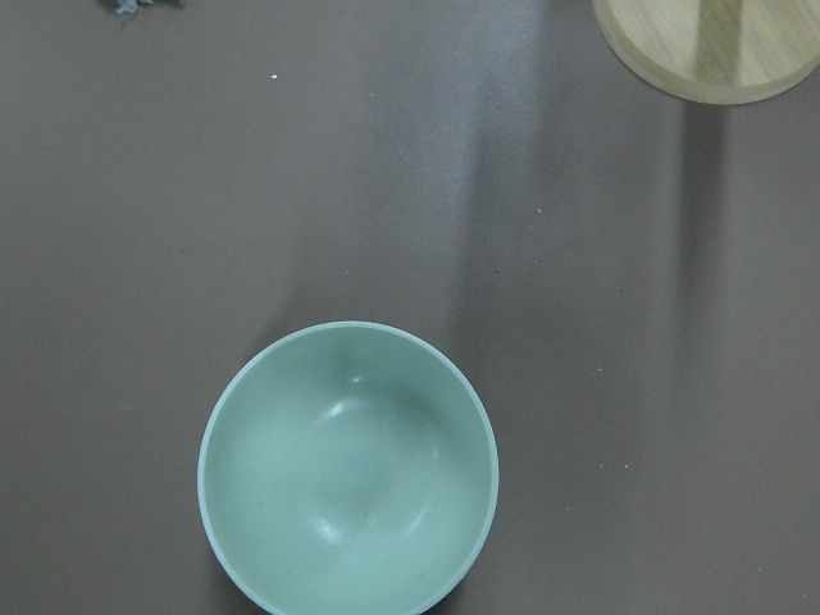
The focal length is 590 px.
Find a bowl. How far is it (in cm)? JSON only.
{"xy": [349, 473], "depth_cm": 31.5}
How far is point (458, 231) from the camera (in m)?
0.345
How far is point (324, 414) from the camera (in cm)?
31.9
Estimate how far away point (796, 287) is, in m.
0.332
